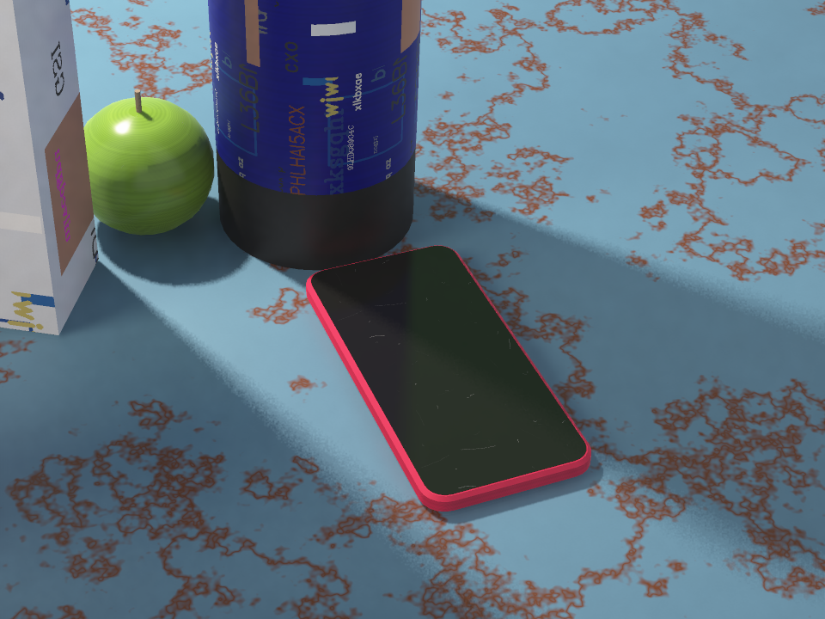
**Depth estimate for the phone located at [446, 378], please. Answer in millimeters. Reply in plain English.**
Looks like 654 millimetres.

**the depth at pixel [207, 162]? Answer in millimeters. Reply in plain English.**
716 millimetres.

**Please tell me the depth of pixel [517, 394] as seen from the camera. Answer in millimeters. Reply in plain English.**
I'd estimate 649 millimetres.

